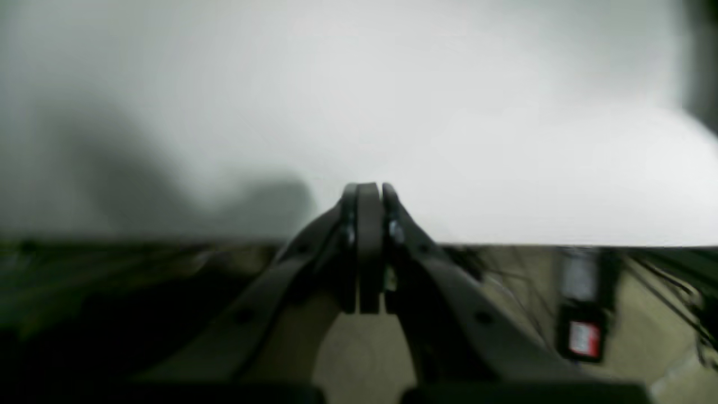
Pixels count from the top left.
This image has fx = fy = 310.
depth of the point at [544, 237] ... 15.7 cm
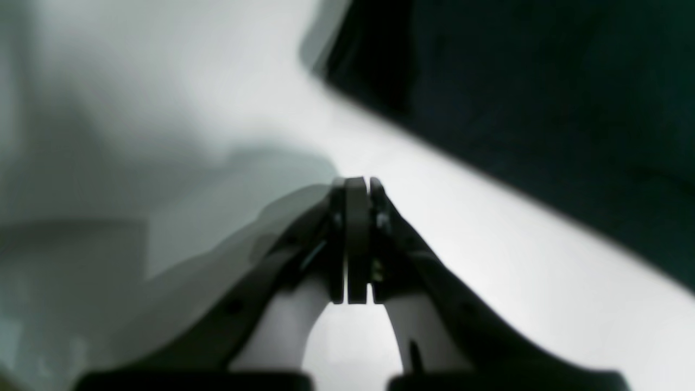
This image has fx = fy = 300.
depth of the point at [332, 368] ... 13.7 cm
